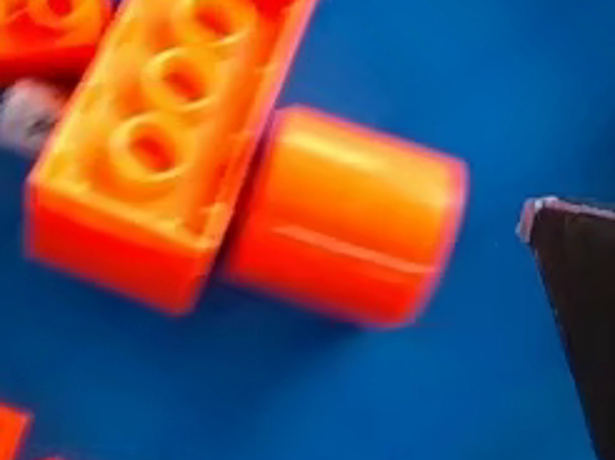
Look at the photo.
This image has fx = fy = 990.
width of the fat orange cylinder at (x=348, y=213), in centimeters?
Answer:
About 3.3 cm.
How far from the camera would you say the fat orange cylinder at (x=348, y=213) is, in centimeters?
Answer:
The camera is 15.5 cm from the fat orange cylinder at (x=348, y=213).
